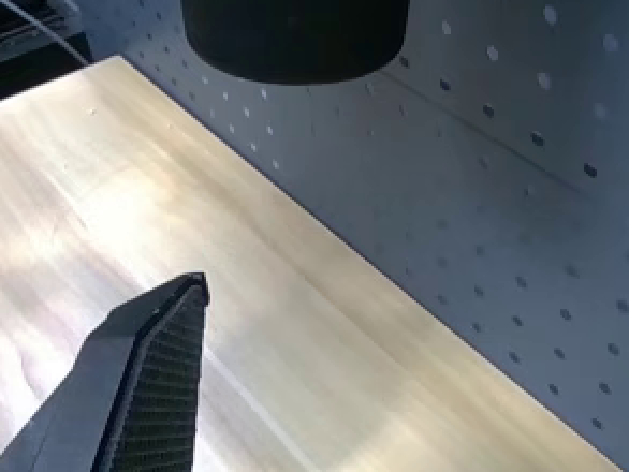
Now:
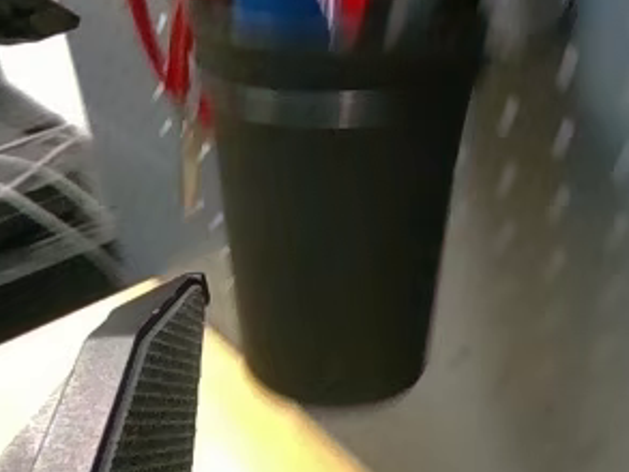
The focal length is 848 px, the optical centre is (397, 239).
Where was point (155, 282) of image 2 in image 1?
[118, 60]
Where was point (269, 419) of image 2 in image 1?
[236, 194]
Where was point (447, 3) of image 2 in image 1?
out of view
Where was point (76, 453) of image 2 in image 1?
on the gripper
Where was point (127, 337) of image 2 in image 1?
on the gripper
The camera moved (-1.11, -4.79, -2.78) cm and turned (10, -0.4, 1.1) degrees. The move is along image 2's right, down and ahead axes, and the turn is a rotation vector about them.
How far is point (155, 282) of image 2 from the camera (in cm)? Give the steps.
Match in image 1: (118, 60)
Lens distortion: small
Without the rotation = (118, 60) rotated by (-10, 0.4, -1.1) degrees = (128, 216)
Shift in y = 216 − 282 = -66 px
Pixels from centre = 216 − 239 = -23 px
Depth = (focal length × move down − pixels from centre × move ahead) / shift = (848 × (-4.79) − (-23) × (-2.78)) / (-66) = (-4061.92 − 63.94) / (-66) = -4125.86 / (-66) = 62.5 cm
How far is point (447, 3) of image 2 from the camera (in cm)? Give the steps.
Match in image 1: out of view, so can't triangulate
Depth ≈ 21.6 cm
